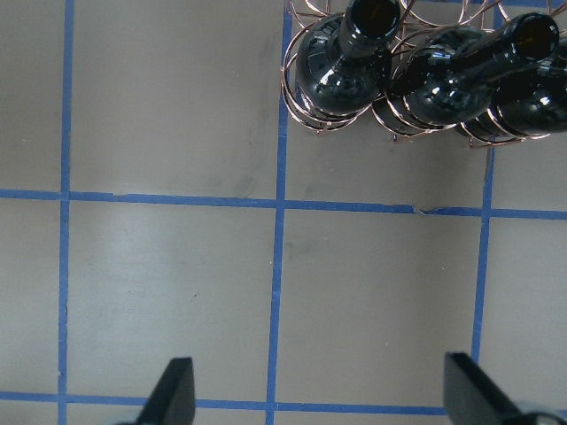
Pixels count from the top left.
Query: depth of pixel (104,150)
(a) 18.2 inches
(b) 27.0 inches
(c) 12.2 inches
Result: (a)
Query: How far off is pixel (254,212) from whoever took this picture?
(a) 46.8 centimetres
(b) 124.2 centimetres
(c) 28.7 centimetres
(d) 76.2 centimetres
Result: (a)
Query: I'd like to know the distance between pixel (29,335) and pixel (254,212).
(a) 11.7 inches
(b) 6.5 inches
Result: (a)
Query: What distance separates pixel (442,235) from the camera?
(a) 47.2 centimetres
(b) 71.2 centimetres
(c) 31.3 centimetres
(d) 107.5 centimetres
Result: (a)
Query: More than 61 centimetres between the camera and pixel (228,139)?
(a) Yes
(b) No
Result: (b)
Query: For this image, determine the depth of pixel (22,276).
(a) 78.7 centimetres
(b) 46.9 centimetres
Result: (b)
